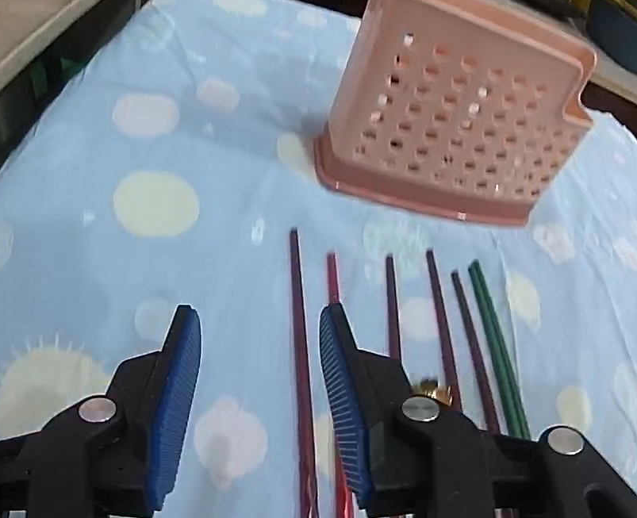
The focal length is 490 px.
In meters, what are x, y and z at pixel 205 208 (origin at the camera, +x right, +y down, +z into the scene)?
(-0.069, -0.031, 0.293)

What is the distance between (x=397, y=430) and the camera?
0.255 ft

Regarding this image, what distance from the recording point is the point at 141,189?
0.29 metres

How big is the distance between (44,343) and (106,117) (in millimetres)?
178

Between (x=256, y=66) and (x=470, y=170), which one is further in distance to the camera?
(x=256, y=66)

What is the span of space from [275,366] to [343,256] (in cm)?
8.8

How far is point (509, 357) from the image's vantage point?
29.5 centimetres

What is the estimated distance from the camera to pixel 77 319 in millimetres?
227

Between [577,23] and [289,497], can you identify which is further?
[577,23]

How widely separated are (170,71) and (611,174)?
494 mm

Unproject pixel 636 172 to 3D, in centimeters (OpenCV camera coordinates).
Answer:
(41.8, -9.4, 53.1)

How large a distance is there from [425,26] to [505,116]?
8.5cm

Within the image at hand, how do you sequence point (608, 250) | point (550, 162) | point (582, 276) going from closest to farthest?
1. point (550, 162)
2. point (582, 276)
3. point (608, 250)

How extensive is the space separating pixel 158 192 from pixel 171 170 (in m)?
0.02

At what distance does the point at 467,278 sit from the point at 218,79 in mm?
247

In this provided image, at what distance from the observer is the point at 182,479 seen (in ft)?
0.65

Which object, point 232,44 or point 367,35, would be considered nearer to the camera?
point 367,35

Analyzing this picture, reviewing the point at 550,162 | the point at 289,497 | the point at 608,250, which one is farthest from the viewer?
the point at 608,250

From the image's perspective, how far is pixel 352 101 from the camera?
0.962 feet

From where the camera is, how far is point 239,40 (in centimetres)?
42.2

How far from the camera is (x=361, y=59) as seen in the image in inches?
11.08

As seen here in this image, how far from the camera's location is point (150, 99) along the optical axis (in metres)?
0.33

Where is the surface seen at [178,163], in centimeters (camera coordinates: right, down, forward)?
(-9.2, -6.2, 30.7)
